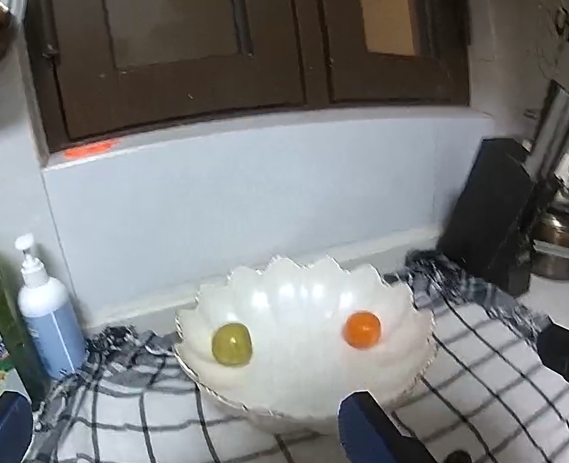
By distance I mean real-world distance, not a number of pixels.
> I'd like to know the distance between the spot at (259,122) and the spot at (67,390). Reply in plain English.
The real-world distance between the spot at (259,122) and the spot at (67,390) is approximately 41.2 centimeters.
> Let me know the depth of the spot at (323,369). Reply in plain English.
In camera coordinates, the spot at (323,369) has a depth of 43.6 centimeters.
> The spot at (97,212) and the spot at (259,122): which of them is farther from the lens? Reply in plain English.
Seen from the camera, of the spot at (97,212) and the spot at (259,122) the further one is the spot at (259,122).
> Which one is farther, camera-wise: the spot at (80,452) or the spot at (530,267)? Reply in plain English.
In this photo, of the spot at (80,452) and the spot at (530,267), the more distant one is the spot at (530,267).
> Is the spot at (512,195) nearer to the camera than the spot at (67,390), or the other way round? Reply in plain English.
From the camera's viewpoint, the closer of the spot at (67,390) and the spot at (512,195) is the spot at (67,390).
